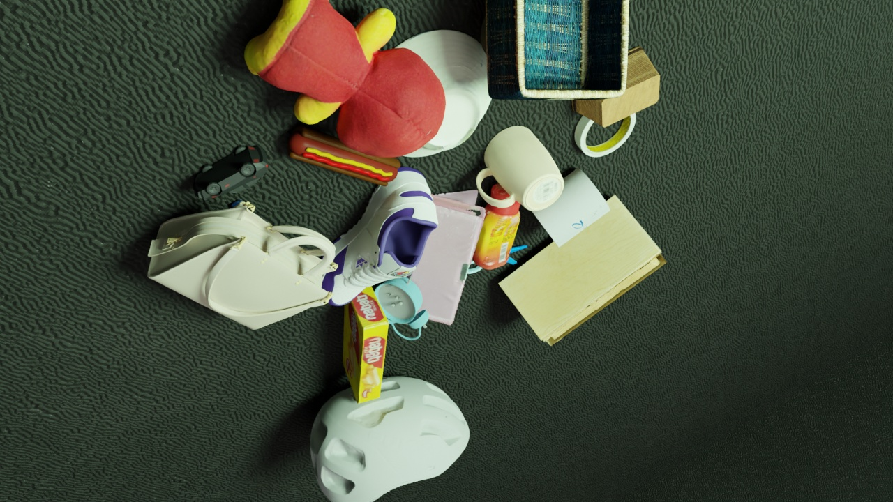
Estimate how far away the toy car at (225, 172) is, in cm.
74.0
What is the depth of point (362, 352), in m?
1.005
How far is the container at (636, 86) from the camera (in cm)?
87.9
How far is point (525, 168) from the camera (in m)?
0.845
